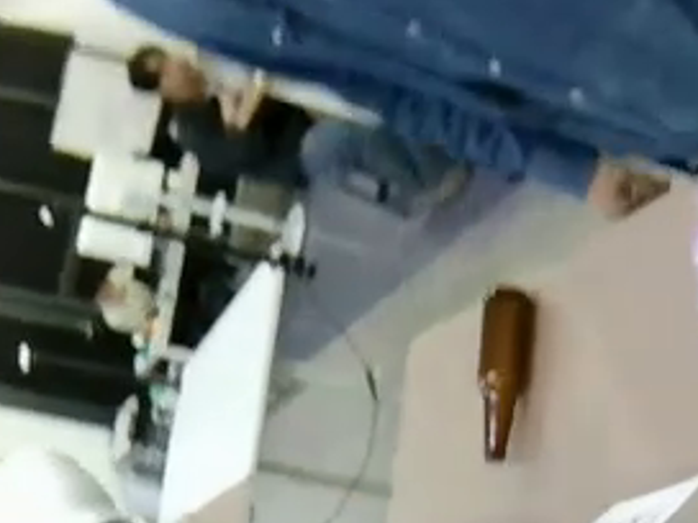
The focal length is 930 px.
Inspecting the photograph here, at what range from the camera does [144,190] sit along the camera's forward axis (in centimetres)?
522.5

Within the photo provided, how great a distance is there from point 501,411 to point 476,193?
7.736 feet

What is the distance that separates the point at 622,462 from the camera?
2.712 feet

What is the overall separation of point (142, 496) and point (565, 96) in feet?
16.198

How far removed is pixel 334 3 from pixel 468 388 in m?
0.583

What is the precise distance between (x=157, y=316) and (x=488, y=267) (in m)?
2.441

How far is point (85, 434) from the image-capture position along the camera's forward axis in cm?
565.6

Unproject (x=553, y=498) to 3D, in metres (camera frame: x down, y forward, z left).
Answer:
(0.236, 0.919, -0.211)

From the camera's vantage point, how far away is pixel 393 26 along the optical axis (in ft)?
2.480

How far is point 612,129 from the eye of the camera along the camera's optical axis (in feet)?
2.880

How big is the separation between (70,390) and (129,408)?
996mm

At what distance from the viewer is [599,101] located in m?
0.809

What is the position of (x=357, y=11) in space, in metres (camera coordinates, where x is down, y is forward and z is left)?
(-0.203, 0.745, -0.010)

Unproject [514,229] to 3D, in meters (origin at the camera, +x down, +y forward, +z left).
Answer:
(-0.107, 2.969, -0.529)

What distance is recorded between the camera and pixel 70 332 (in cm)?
590.3

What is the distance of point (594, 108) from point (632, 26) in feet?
0.345

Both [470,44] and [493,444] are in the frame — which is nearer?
[470,44]

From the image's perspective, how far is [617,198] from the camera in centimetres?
96.7

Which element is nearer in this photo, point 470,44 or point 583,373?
point 470,44

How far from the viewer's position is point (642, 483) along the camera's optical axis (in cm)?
79.1
